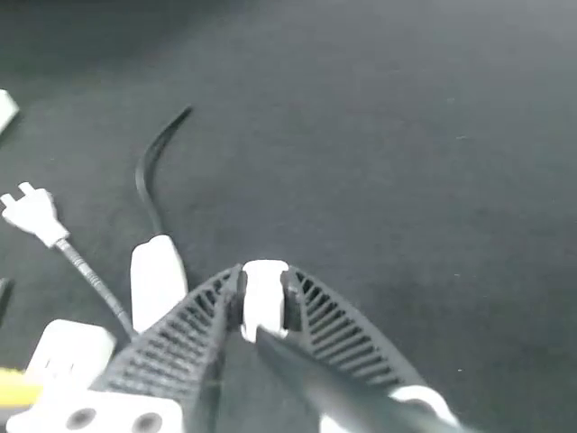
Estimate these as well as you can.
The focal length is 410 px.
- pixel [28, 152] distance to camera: 27.1 cm
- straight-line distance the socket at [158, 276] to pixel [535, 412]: 18.6 cm
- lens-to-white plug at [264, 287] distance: 12.0 cm
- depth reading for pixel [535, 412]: 18.5 cm
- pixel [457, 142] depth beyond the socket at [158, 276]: 6.0 cm
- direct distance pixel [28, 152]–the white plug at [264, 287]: 23.1 cm
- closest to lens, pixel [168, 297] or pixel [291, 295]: pixel [291, 295]
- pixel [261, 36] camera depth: 31.9 cm
